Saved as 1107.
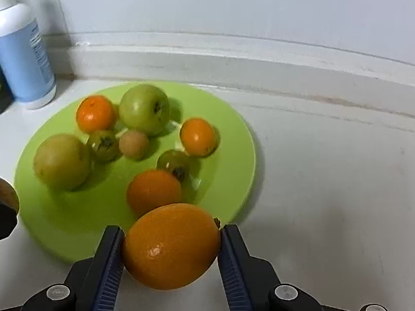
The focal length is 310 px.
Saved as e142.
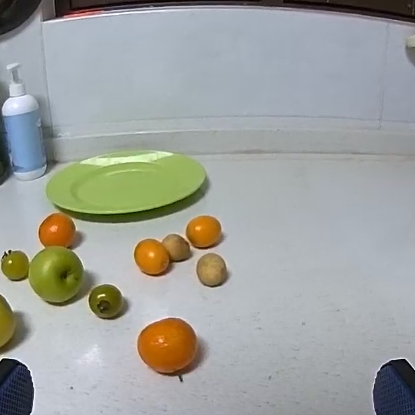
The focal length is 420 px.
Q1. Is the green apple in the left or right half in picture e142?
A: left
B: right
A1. A

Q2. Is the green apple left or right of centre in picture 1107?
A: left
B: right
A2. A

